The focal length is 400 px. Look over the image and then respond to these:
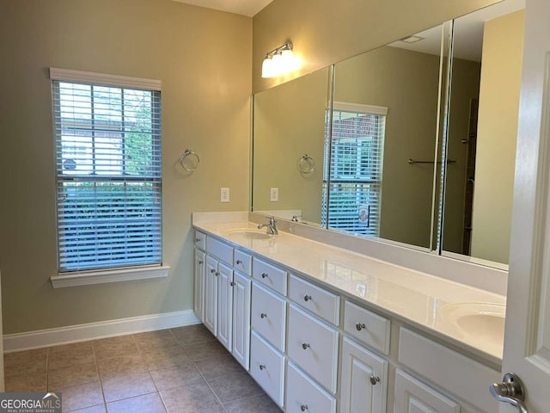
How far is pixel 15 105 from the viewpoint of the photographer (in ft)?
8.72

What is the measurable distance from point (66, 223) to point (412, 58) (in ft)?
8.24

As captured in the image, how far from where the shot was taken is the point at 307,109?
2.76 m

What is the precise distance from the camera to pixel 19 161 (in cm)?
270

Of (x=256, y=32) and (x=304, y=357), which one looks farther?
(x=256, y=32)

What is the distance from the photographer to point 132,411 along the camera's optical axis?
2.14 meters

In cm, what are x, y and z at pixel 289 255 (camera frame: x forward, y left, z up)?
(212, -8, -26)

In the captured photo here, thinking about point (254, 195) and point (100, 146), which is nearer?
point (100, 146)

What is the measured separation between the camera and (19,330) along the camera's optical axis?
9.23ft

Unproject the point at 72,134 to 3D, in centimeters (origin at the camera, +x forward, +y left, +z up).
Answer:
(284, 145, 51)

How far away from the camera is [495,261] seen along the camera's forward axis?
154cm

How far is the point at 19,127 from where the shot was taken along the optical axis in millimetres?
2680

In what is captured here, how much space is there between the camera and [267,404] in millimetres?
2244

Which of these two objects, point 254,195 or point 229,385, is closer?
point 229,385

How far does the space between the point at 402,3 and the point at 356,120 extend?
65cm

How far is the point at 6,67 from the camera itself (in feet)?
8.61

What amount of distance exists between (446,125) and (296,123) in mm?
1318

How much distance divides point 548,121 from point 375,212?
1.46 meters

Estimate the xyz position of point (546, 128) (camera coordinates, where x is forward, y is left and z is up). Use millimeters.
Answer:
(739, -506, 145)

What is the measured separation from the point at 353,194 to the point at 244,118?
1465 mm

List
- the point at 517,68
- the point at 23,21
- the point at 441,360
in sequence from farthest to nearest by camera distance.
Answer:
the point at 23,21 → the point at 517,68 → the point at 441,360

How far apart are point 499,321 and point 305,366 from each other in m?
0.85

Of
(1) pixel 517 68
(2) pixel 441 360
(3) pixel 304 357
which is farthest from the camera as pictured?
(3) pixel 304 357
